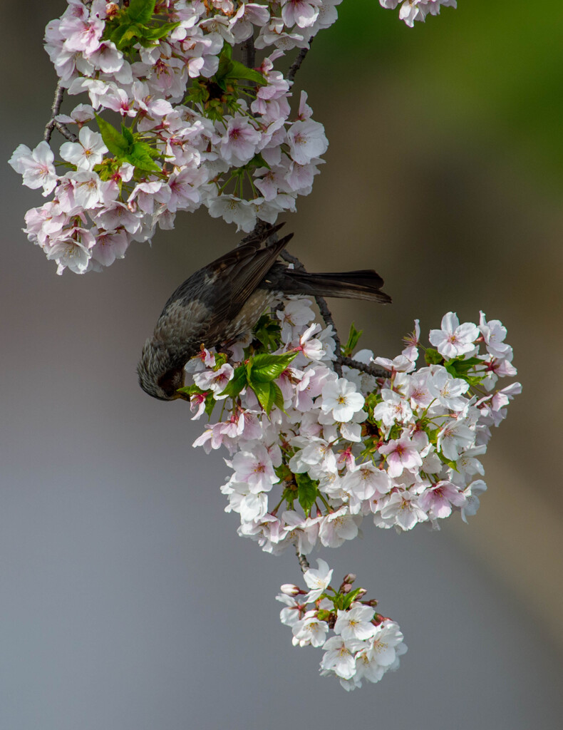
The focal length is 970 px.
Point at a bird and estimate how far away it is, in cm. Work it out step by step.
Position in the image: (235, 306)
Edge pixels: (141, 355), (371, 269)
Apparent size = sqrt((371 - 141)^2 + (355 - 269)^2) = 246 px
Actual size ≈ 21.3 cm
Distance = focal length * actual size / apparent size = 970 * 21.3 / 246 = 84.0 cm
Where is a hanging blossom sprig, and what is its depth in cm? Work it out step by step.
Position in the image: (350, 443)
Edge pixels: (266, 548), (452, 314)
Apparent size = sqrt((452 - 266)^2 + (548 - 314)^2) = 299 px
Actual size ≈ 22.3 cm
Distance = focal length * actual size / apparent size = 970 * 22.3 / 299 = 72.3 cm
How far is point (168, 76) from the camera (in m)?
0.70
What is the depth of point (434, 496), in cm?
72.5
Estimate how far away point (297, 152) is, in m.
0.74
